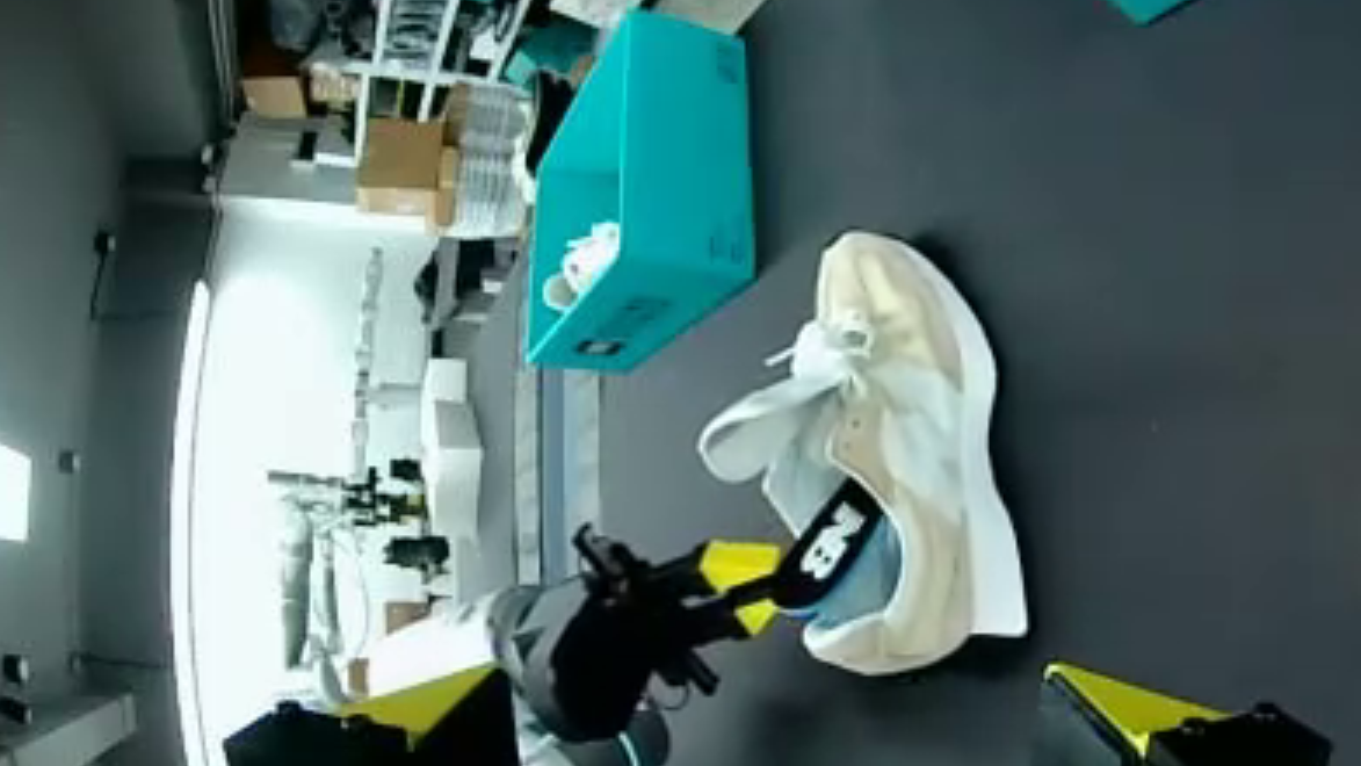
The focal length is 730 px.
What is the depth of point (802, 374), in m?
0.42
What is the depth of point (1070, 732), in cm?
9.2
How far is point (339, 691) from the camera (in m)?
1.36
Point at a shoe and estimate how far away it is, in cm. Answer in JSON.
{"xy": [882, 405], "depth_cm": 40.0}
